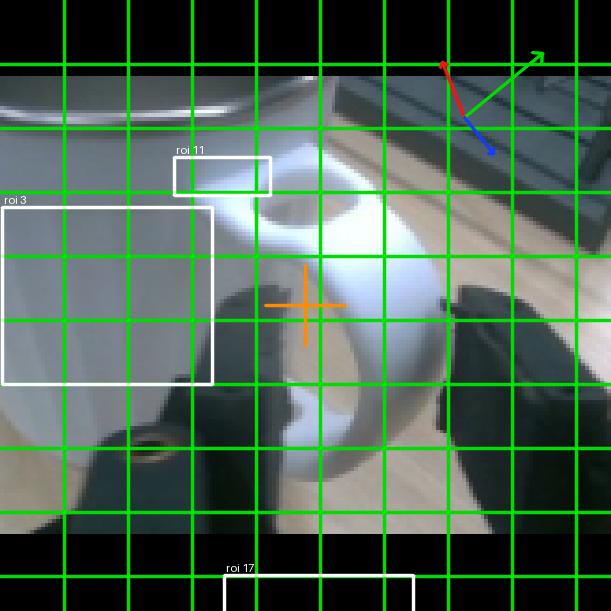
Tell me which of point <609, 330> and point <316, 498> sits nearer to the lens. Point <316, 498>
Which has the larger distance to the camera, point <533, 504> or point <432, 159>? Point <432, 159>
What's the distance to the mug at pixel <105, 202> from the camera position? 86 mm
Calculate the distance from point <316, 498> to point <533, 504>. 105 mm
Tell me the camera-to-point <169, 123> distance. 80 mm
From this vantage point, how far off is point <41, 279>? 96 mm
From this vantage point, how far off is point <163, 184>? 86 mm
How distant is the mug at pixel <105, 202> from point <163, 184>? 8 mm
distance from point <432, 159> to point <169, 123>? 230 mm
